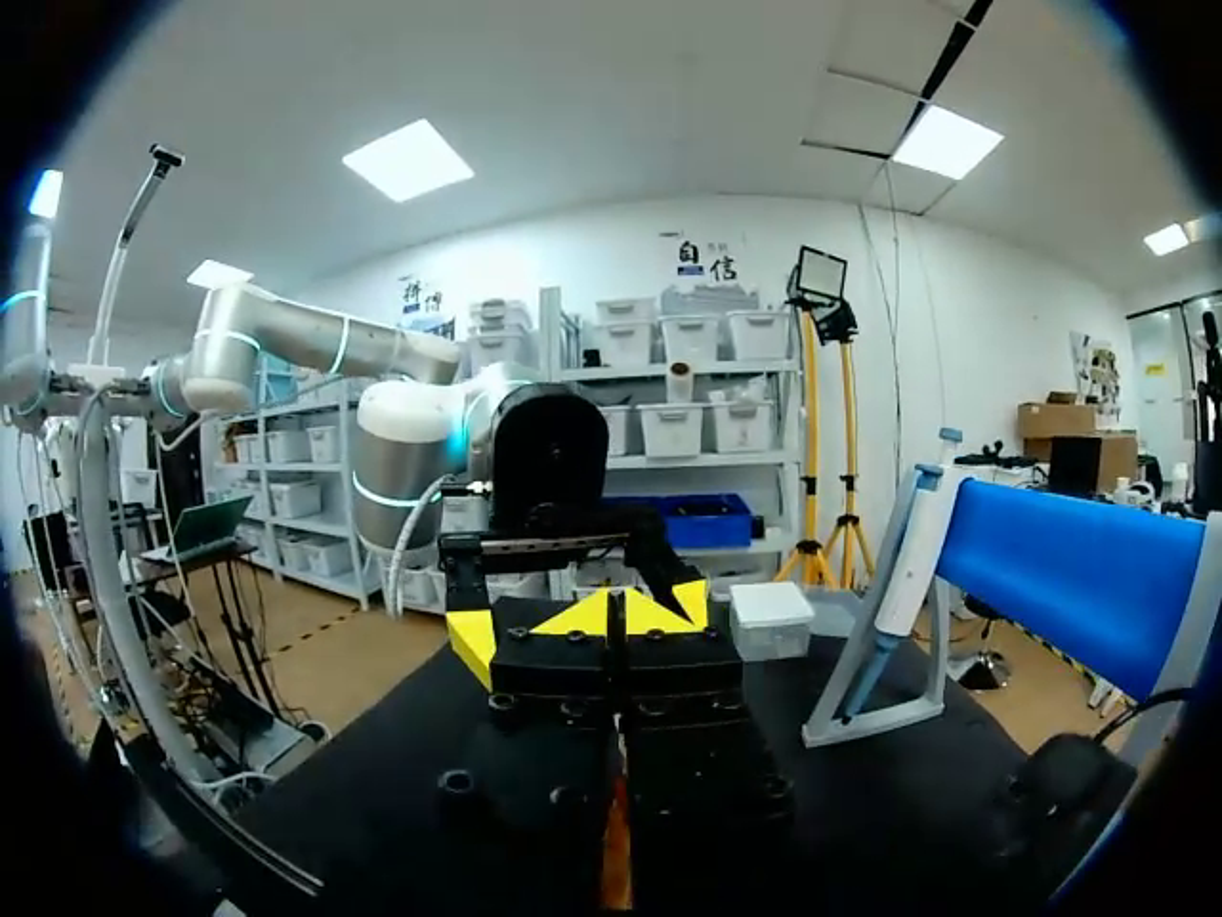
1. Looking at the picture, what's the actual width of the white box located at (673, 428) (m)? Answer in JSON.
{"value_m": 0.26}
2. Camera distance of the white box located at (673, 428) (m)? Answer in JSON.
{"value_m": 1.72}
